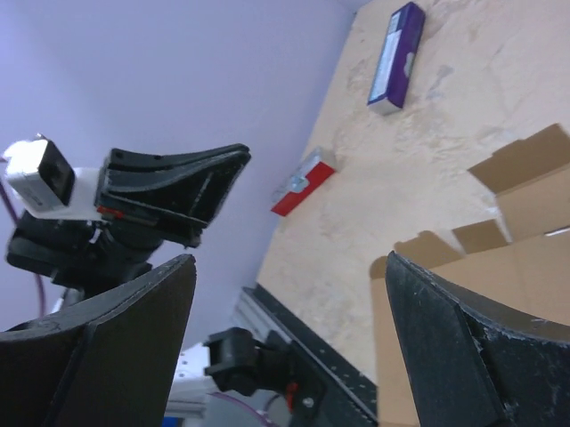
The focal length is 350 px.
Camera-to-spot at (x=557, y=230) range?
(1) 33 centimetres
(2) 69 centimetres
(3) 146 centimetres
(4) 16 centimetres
1
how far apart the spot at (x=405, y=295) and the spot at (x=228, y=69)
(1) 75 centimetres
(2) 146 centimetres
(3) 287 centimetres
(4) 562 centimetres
1
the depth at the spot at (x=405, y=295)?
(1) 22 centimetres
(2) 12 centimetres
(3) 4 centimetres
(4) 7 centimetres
2
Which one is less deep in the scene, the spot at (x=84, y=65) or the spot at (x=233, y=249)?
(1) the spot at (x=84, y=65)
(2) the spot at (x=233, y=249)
1
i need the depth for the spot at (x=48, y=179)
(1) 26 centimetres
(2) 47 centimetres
1
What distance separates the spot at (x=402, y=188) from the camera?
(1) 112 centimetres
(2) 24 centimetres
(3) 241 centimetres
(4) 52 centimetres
4
